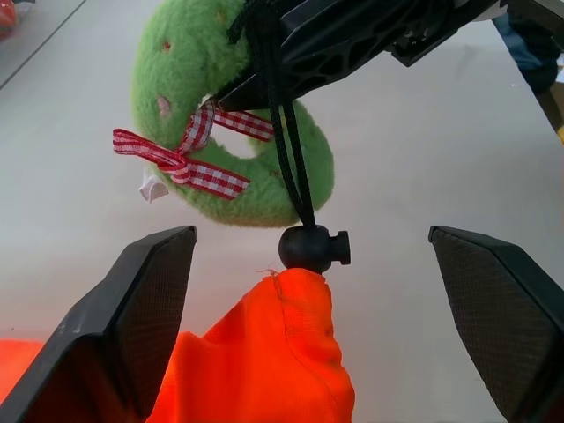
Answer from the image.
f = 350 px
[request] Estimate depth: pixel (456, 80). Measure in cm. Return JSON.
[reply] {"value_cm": 28.0}
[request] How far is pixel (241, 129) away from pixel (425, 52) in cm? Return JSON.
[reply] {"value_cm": 8.0}
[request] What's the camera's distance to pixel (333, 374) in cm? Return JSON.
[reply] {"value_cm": 8.6}
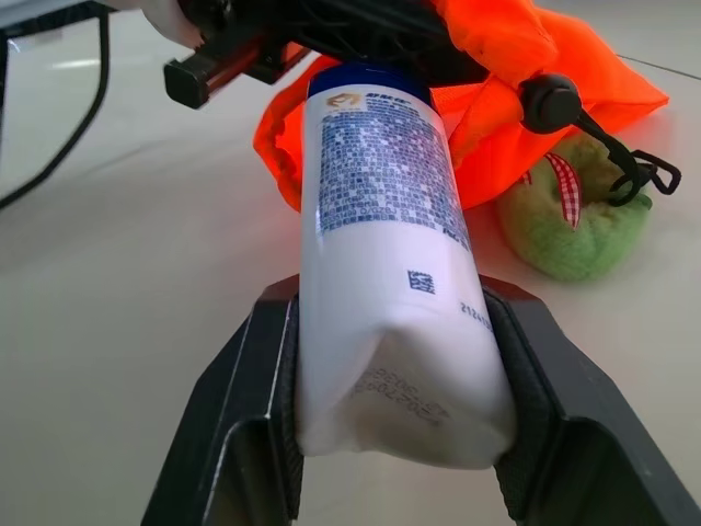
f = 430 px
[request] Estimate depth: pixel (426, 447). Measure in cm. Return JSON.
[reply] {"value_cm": 6.7}
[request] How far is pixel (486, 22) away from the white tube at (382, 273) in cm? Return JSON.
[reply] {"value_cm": 8.3}
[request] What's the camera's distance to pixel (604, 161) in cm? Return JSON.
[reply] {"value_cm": 18.0}
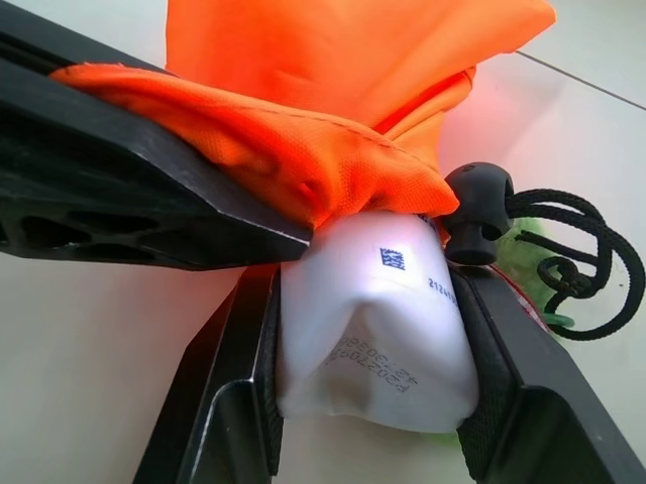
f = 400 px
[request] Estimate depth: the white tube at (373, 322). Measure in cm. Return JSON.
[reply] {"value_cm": 6.2}
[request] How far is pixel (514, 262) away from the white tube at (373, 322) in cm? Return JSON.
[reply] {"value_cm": 6.8}
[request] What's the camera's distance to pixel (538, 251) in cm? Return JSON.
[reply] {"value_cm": 11.0}
